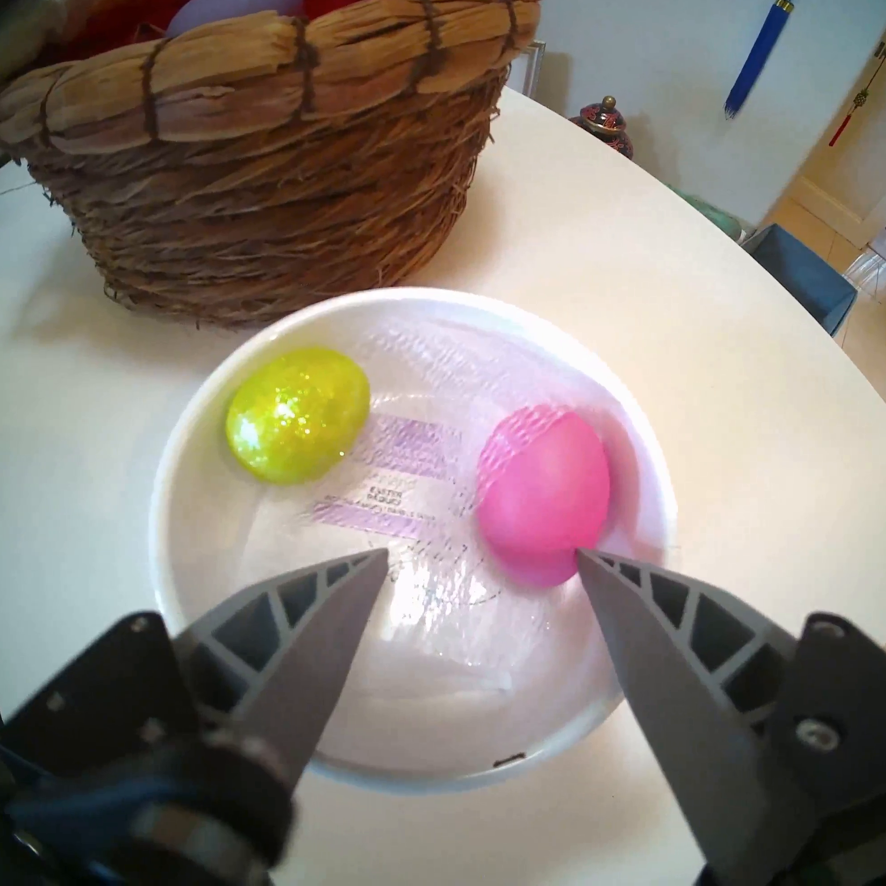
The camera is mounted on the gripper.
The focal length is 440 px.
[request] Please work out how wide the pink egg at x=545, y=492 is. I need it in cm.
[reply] About 4.1 cm
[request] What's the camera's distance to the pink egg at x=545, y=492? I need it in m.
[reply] About 0.123 m
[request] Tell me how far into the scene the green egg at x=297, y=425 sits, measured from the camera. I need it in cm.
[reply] About 11.5 cm
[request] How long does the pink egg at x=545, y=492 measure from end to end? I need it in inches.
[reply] About 2.3 in
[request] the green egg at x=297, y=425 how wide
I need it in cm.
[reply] About 4.3 cm
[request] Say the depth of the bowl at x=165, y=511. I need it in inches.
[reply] About 3.9 in
